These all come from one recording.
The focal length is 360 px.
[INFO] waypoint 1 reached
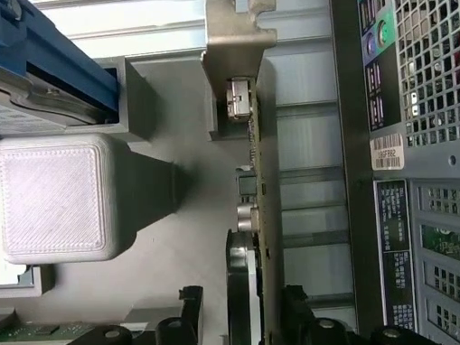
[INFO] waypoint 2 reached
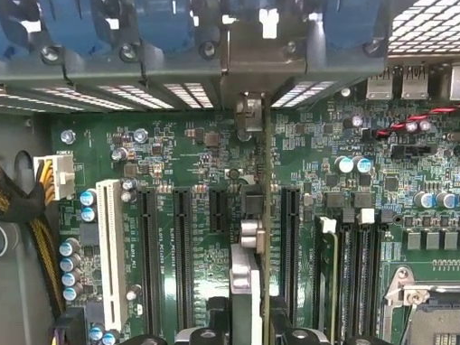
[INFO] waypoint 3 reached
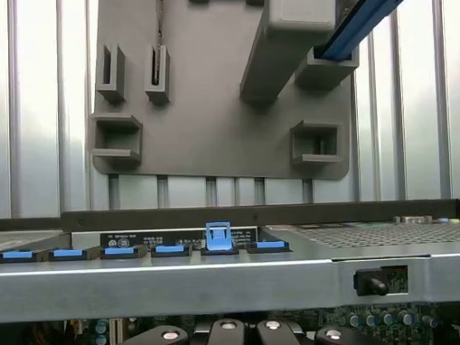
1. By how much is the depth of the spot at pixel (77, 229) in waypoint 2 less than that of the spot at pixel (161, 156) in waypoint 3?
0.080 m
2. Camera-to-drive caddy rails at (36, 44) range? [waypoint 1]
0.106 m
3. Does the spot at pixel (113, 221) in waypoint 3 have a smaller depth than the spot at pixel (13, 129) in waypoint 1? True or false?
False
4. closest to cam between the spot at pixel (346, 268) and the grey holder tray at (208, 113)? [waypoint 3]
The spot at pixel (346, 268)
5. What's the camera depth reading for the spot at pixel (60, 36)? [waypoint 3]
0.296 m
